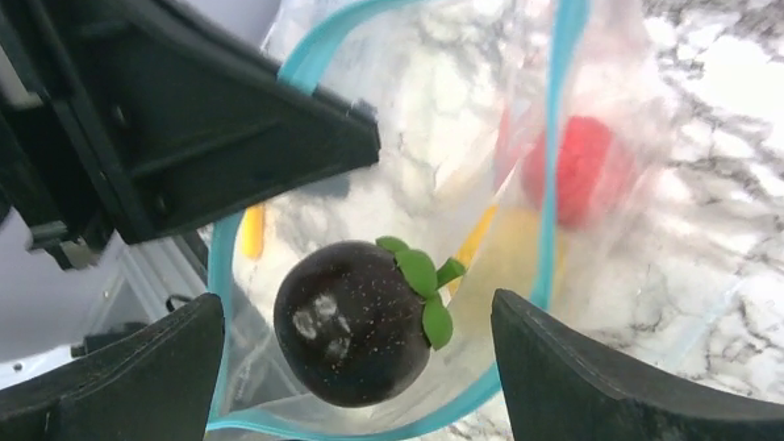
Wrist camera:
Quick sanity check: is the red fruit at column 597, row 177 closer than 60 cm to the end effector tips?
Yep
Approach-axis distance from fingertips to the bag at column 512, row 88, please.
25.7 cm
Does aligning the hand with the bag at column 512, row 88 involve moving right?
Yep
